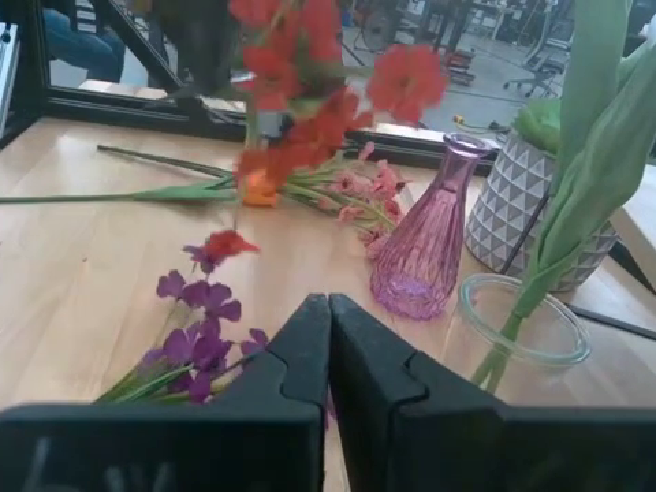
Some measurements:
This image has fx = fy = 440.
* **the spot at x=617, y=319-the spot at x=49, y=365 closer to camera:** The spot at x=49, y=365.
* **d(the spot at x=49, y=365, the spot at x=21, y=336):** 3.3 cm.
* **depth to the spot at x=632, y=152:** 15.9 cm.
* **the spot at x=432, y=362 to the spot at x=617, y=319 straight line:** 44.8 cm.
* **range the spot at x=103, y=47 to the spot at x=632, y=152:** 191.5 cm.
